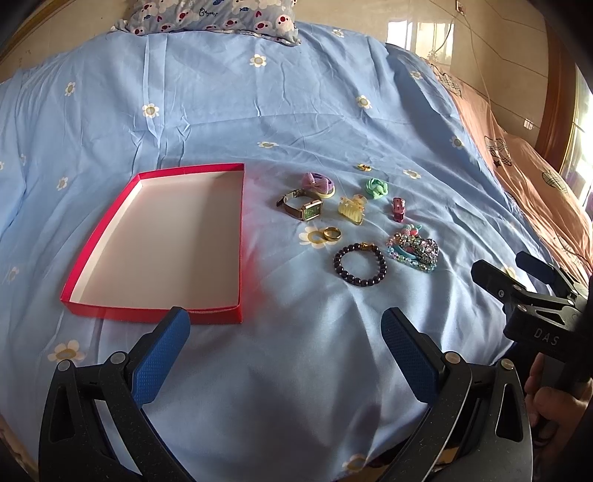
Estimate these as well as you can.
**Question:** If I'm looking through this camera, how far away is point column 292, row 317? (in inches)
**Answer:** Point column 292, row 317 sits about 7.4 inches away.

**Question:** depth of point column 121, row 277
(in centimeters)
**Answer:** Looks like 21.7 centimeters.

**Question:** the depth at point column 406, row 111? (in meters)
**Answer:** It's 0.575 meters away.

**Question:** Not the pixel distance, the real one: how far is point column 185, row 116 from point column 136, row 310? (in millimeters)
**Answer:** Around 509 millimeters, point to point.

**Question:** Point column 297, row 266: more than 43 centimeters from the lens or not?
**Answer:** no

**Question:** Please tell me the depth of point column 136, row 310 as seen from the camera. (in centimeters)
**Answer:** 16.5 centimeters, roughly.

